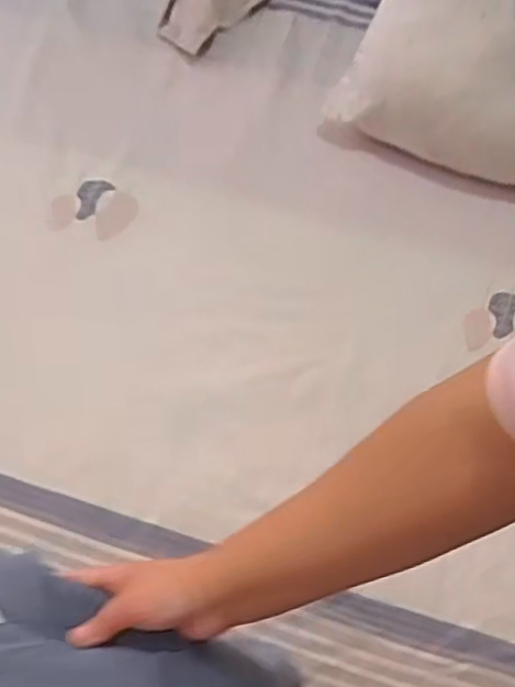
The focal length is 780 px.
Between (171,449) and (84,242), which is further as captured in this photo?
(84,242)

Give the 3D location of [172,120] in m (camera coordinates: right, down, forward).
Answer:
(-0.118, -0.310, 1.214)

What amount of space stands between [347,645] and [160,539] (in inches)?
9.67

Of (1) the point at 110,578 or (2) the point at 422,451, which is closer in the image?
(2) the point at 422,451

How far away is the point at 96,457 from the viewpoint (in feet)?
3.029

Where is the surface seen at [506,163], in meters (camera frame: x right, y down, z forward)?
(0.353, -0.248, 1.145)

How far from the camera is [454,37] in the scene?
3.384ft

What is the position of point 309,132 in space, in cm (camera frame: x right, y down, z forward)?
(7.5, -28.7, 116.9)

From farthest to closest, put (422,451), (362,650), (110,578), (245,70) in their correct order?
(245,70) > (362,650) > (110,578) > (422,451)

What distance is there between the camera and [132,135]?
1216 mm

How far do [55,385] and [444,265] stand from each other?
520 mm

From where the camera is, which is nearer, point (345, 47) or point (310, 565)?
point (310, 565)

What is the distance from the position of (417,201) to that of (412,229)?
4.5 cm

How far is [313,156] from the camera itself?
3.785ft

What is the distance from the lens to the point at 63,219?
113.3cm

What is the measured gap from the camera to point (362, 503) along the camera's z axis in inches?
19.04

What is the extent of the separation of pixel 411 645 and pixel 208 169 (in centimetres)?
69.6

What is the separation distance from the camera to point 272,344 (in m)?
1.010

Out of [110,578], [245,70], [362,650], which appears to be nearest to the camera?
[110,578]

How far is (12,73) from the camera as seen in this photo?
1395mm

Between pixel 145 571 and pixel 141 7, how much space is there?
1.093 m

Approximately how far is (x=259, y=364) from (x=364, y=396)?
0.452 feet

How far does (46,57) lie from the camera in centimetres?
139.5
